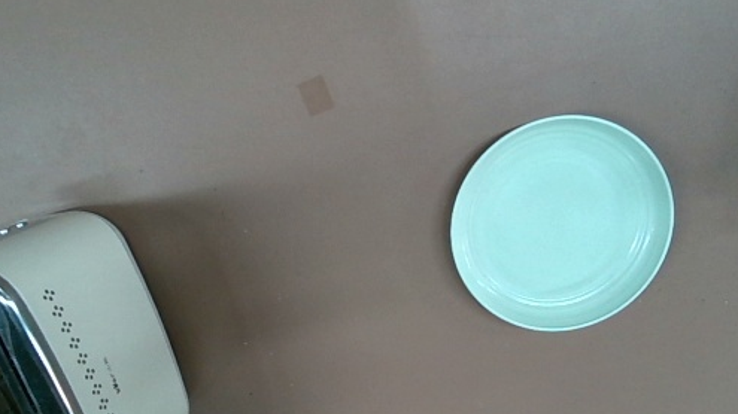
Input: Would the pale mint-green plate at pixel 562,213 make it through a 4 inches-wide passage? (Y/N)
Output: N.
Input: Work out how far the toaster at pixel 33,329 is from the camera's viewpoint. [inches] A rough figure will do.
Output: 15 inches.
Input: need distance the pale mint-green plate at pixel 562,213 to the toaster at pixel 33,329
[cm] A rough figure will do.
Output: 43 centimeters.
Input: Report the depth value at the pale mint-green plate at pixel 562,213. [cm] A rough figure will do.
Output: 53 centimeters.
